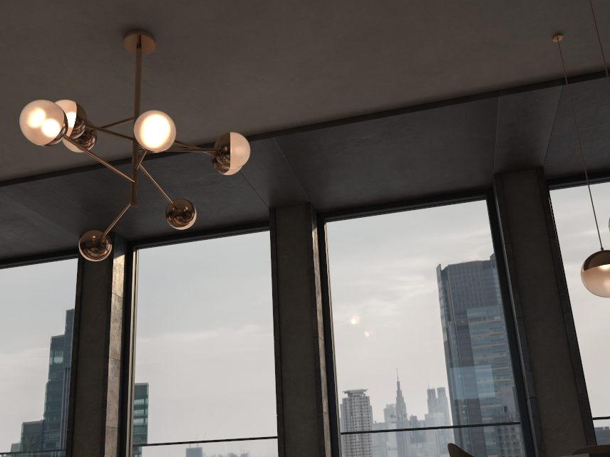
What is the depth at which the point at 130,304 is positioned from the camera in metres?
5.90

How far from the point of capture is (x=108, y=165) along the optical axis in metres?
3.00

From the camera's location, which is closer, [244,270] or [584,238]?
[584,238]

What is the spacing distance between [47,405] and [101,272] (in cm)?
137

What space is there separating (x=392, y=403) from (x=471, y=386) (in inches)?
25.1

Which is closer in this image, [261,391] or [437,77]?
[437,77]

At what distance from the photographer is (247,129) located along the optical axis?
14.6ft

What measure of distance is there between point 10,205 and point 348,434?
3.42m

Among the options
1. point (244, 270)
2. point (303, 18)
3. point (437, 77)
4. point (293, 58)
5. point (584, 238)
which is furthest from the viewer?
point (244, 270)

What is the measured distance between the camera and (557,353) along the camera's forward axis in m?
4.64

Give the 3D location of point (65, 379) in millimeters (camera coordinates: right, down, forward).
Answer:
(-2282, 1432, 5839)

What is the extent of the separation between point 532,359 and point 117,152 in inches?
135

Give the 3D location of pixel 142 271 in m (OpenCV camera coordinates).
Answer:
(-1.57, 0.42, 6.04)

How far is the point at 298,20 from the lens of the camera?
3450mm

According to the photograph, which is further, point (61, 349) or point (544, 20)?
point (61, 349)

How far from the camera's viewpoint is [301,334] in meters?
5.16

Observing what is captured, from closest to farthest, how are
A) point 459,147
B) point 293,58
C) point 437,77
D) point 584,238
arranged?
point 293,58 < point 437,77 < point 459,147 < point 584,238

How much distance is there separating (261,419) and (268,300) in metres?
1.05

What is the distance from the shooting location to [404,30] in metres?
3.58

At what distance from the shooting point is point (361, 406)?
5098 millimetres

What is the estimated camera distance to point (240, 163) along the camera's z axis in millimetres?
3296

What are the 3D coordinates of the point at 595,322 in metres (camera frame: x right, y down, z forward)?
(2.24, 0.73, 4.91)

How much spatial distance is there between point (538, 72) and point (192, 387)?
3723mm
